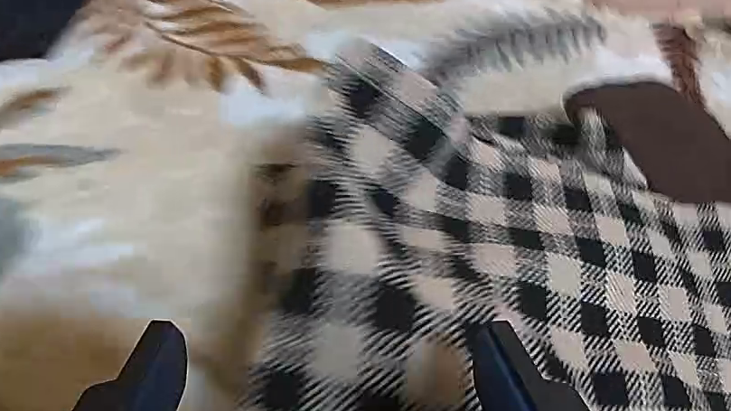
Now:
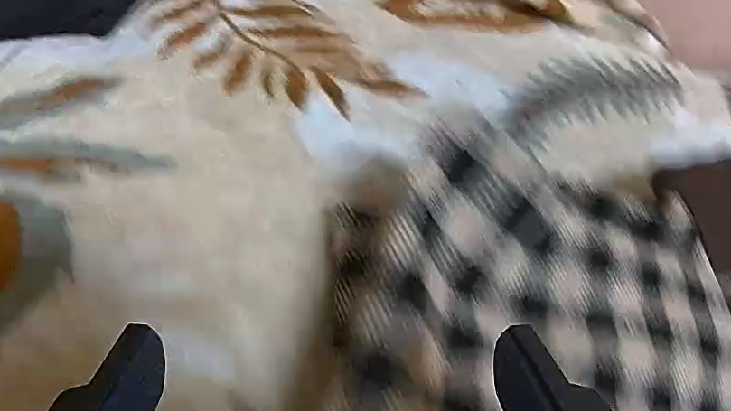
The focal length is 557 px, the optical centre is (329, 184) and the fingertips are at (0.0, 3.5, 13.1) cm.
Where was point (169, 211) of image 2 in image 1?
[109, 191]
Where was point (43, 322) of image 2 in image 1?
[7, 294]
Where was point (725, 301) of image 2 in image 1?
[660, 215]
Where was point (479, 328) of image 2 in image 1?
[394, 252]
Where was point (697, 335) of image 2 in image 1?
[632, 247]
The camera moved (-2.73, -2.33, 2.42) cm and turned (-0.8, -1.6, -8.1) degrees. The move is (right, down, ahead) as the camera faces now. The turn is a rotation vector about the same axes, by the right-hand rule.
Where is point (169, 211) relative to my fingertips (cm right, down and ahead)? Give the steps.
In image 1: (109, 191)
Lens distortion: small
With the camera's turn undone = (109, 191) rotated by (0.8, 1.6, 8.1) degrees = (128, 154)
Disparity in y = 154 - 211 = -57 px
Pixels from centre = 154 - 184 = -30 px
Depth = (focal length * move down - pixels from centre * move ahead) / disparity = (557 * (-2.33) - (-30) * 2.42) / (-57) = (-1297.81 - (-72.6)) / (-57) = -1225.21 / (-57) = 21.5 cm
Right of the camera: about -6.4 cm
Down from the camera: about 1.1 cm
Offset = (right, down, depth) - fingertips = (-6.4, 1.1, 21.5) - (0.0, 3.5, 13.1) = (-6.4, -2.4, 8.4) cm
Between the fingers? no
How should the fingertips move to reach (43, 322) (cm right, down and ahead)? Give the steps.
In image 1: (7, 294)
Lens distortion: too large to triangulate
Depth by eye: about 16.0 cm
Right of the camera: about -9.3 cm
Down from the camera: about 4.5 cm
Offset = (right, down, depth) - fingertips = (-9.3, 4.5, 16.0) - (0.0, 3.5, 13.1) = (-9.3, 1.0, 2.9) cm
Between the fingers? no
